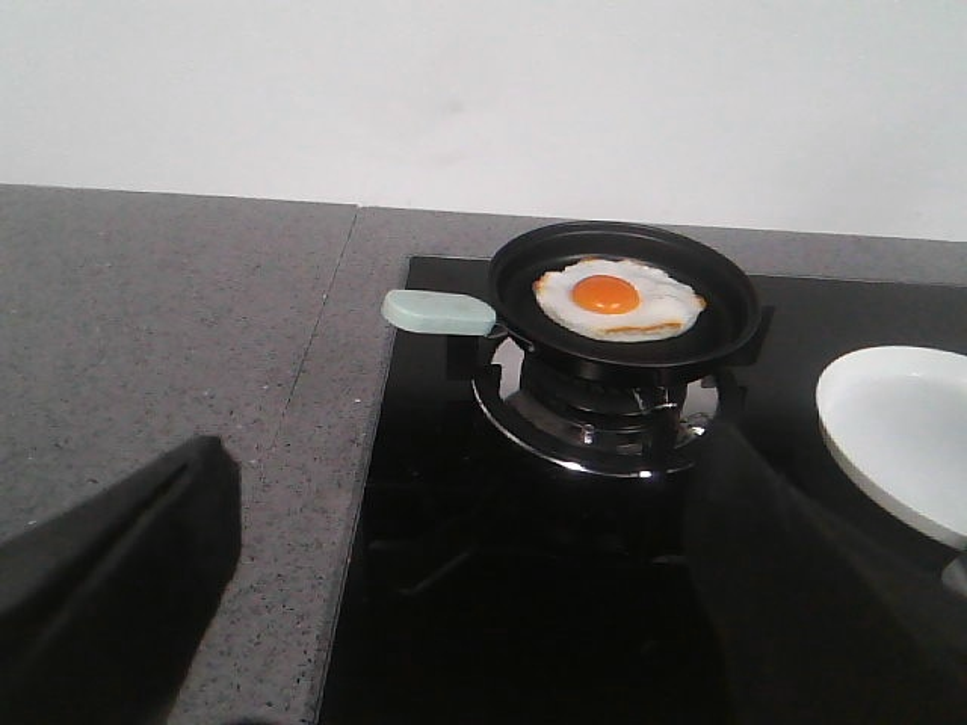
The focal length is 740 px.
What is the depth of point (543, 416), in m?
0.462
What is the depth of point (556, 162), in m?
0.696
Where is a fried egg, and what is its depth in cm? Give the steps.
Location: (615, 301)
Endpoints: (537, 299), (703, 299)
Span in pixels = 703 - 537 = 166 px
Real span: about 10.6 cm
Depth = focal length * real span / span in pixels = 740 * 10.6 / 166 = 47.3 cm
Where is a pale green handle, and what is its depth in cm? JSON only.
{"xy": [414, 310], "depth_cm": 36.7}
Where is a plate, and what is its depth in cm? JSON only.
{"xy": [892, 404], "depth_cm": 49.9}
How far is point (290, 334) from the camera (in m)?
0.544
